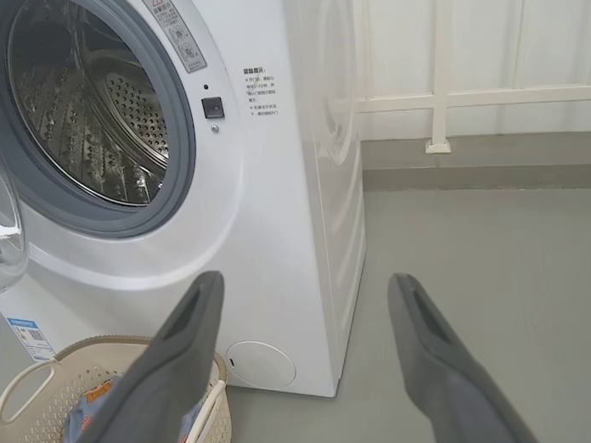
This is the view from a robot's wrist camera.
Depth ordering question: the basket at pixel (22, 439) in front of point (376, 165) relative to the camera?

yep

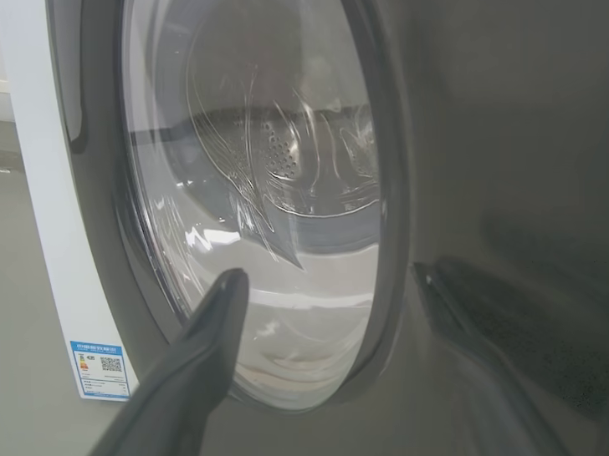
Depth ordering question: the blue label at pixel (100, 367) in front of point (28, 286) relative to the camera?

yep

